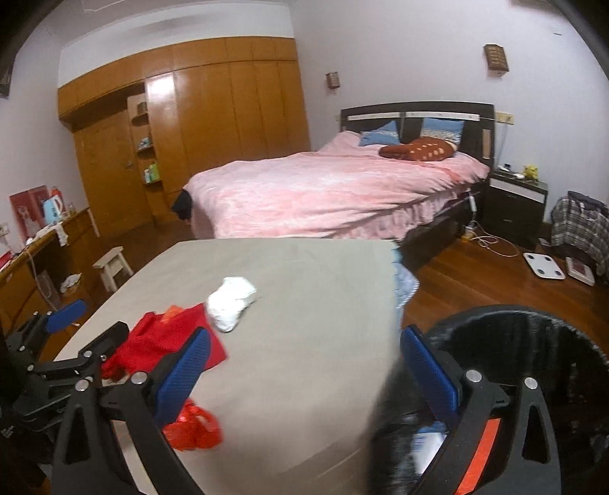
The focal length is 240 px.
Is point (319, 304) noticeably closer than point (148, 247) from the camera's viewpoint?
Yes

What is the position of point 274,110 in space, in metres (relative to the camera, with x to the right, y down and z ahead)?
(-0.456, -2.093, 3.151)

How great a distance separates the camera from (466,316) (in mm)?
221

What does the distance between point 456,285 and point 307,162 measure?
1272mm

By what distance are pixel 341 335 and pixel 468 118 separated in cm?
217.6

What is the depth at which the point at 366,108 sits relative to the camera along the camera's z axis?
7.879 ft

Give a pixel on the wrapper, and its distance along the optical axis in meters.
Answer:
(194, 428), 0.149 meters

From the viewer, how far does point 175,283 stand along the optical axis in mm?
422

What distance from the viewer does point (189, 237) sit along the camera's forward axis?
228.3 centimetres

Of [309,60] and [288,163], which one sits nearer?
[288,163]

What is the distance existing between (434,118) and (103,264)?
3.060 m

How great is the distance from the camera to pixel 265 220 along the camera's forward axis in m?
0.714

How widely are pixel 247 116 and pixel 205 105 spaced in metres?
0.651

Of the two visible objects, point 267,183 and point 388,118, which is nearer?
point 267,183

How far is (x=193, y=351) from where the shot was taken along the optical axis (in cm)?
8.6

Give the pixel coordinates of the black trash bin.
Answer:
(536, 343)

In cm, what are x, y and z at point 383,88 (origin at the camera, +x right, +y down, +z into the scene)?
(87.7, -180.1, 211.9)

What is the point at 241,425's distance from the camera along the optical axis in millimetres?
170

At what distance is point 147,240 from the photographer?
2456 mm
